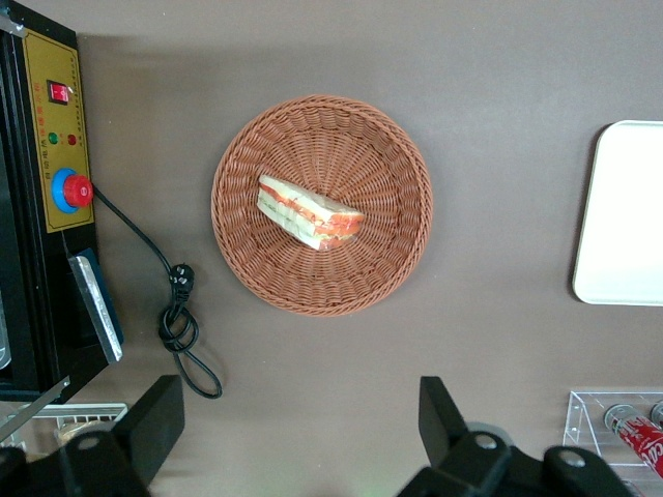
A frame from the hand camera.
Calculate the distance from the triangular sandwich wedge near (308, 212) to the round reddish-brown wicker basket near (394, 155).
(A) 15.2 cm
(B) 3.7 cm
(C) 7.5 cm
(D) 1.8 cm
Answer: (A)
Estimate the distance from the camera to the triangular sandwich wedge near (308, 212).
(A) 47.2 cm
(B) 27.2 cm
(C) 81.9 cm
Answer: (A)
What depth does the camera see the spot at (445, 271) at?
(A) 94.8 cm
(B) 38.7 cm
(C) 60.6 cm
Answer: (C)
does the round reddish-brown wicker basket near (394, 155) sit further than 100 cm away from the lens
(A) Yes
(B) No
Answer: (B)
